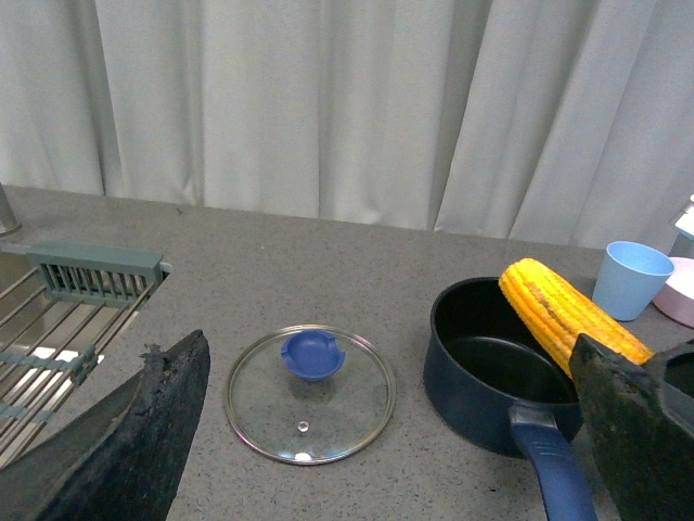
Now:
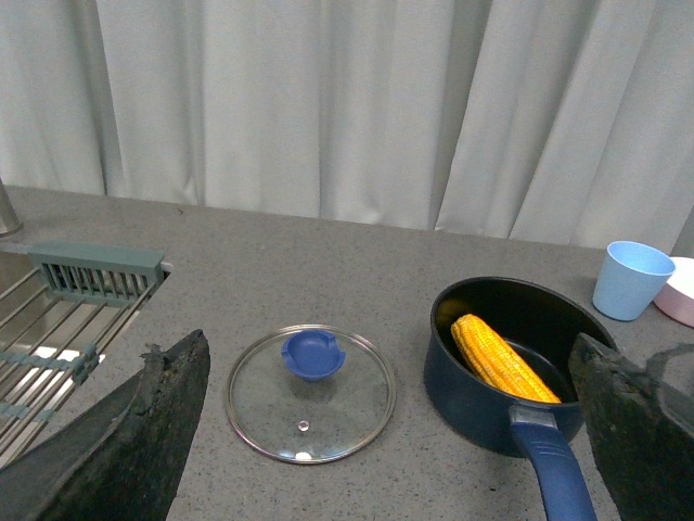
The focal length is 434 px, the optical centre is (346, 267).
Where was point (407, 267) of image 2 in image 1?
[406, 267]
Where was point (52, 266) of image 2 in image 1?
[50, 266]
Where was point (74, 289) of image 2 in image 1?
[72, 289]
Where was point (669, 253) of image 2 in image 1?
[668, 253]
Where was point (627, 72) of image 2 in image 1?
[626, 72]
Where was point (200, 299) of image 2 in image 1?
[199, 299]
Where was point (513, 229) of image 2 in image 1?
[512, 230]
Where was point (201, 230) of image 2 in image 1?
[200, 230]
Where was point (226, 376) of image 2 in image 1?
[225, 376]
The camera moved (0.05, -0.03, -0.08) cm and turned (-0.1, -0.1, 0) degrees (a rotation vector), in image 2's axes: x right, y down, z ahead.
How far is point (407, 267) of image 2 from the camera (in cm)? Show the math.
In image 1: (406, 267)
Lens distortion: small
Without the rotation = (406, 267) rotated by (0.1, 0.1, 0) degrees = (407, 266)
Shift in y = 266 - 267 = -1 px, too small to triangulate
Estimated depth: about 63.6 cm
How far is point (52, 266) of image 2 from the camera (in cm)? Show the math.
In image 1: (50, 266)
Lens distortion: small
Without the rotation = (50, 266) rotated by (0.1, 0.1, 0) degrees = (51, 265)
Shift in x = 51 - 52 = -1 px, too small to triangulate
Estimated depth: about 63.7 cm
